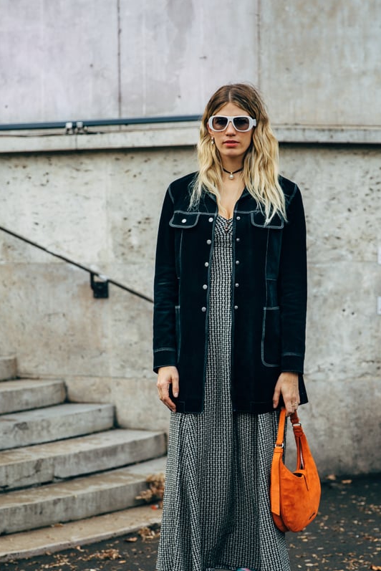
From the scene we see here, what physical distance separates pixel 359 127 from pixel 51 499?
3.72 meters

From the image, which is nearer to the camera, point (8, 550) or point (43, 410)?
point (8, 550)

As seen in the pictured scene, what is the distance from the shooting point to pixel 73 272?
7795 mm

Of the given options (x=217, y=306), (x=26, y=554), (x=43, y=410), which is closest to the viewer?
(x=217, y=306)

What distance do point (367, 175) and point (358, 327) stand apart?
120cm

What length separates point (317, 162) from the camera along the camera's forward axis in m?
7.50

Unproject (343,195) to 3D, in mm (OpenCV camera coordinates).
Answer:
(1203, -709, 7575)

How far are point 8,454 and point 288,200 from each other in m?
3.45

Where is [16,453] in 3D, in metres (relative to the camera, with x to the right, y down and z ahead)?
(-1.21, 1.17, 6.67)

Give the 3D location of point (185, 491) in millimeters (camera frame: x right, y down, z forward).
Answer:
(-19, 840, 3899)

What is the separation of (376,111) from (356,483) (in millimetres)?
2917

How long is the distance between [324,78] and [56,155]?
2.23 metres

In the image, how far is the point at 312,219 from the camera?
7.53 m

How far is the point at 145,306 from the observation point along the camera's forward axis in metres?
7.63

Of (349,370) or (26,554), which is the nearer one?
(26,554)

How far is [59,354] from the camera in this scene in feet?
25.7

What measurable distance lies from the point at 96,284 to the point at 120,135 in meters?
1.19

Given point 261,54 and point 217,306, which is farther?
point 261,54

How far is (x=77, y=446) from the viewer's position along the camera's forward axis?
6.96 meters

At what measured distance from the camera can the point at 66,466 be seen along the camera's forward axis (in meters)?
6.69

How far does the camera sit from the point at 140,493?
666 cm

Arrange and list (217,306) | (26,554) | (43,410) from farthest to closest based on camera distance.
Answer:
(43,410) → (26,554) → (217,306)

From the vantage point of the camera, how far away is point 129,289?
25.0ft
